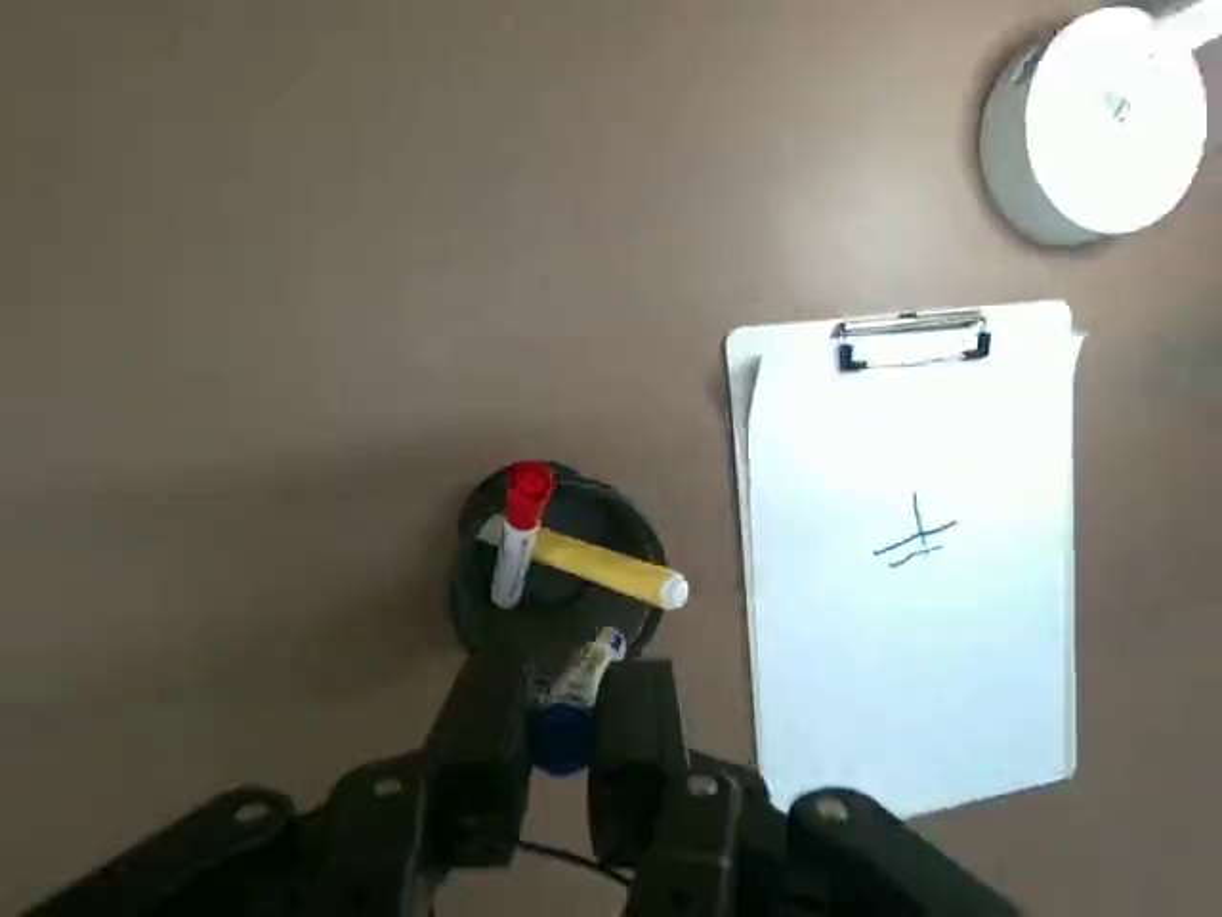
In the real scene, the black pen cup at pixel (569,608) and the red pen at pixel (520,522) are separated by 127 millimetres, point to point.
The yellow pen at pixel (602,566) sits 311 millimetres from the camera.
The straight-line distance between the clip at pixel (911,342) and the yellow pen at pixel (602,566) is 234 millimetres.
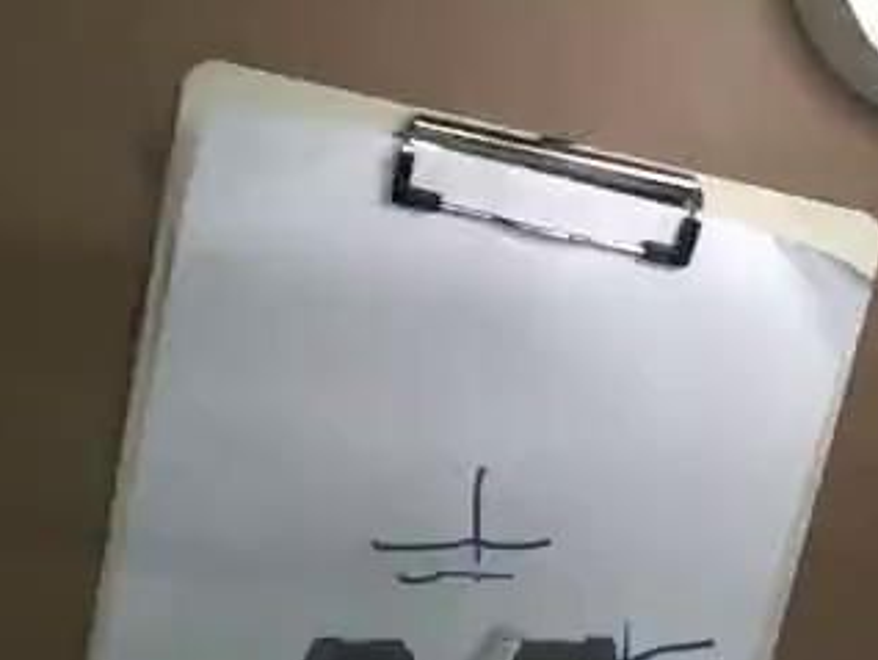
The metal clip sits 325 millimetres from the camera.
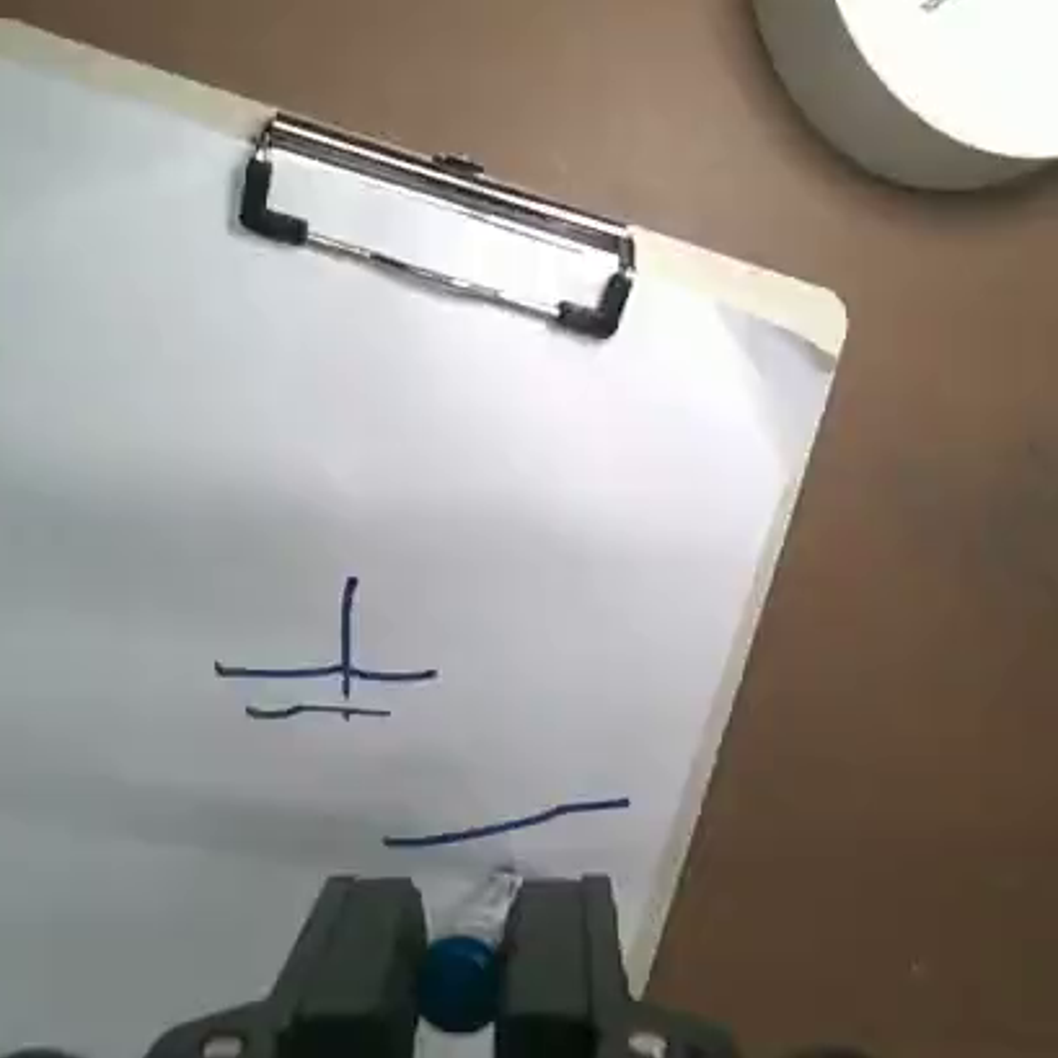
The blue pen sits 132 millimetres from the camera.
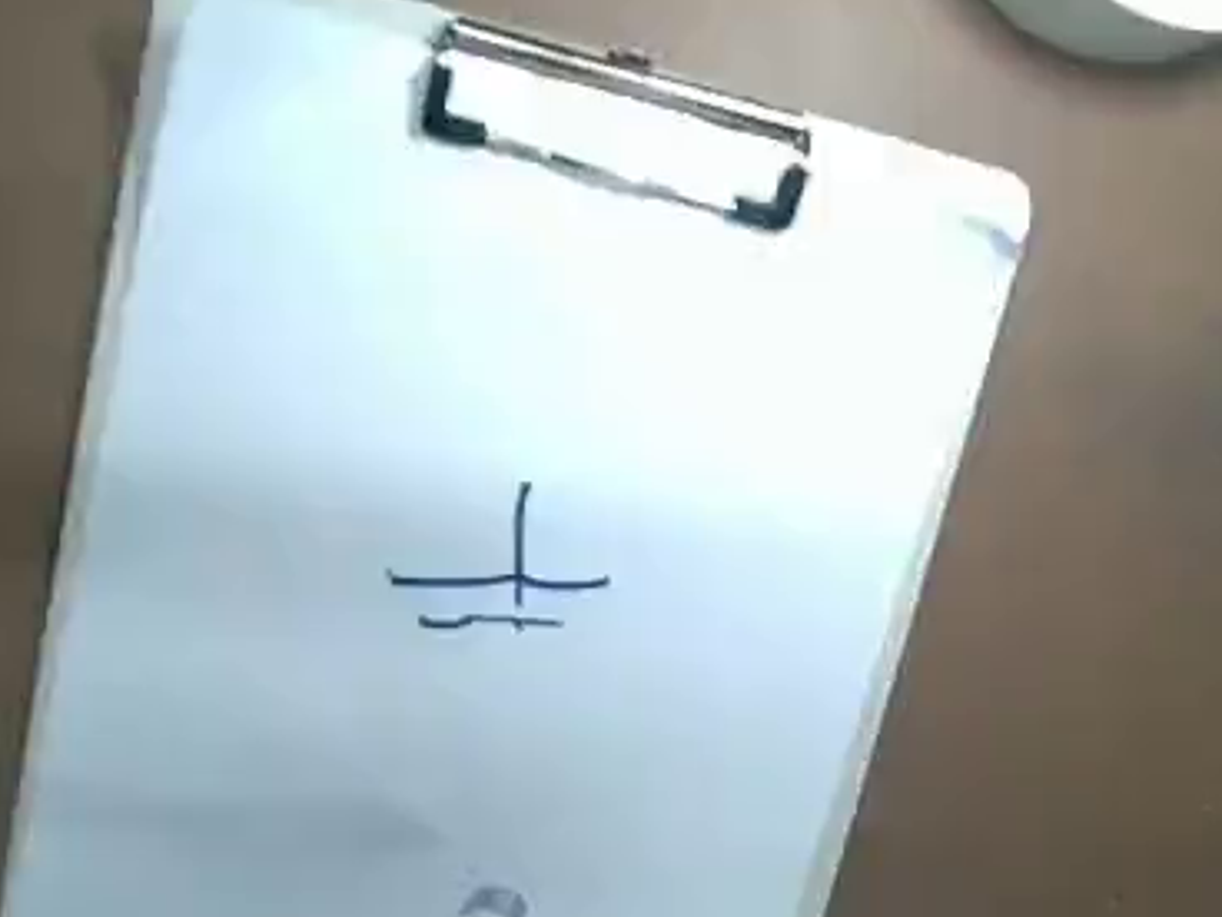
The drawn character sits 332 millimetres from the camera.
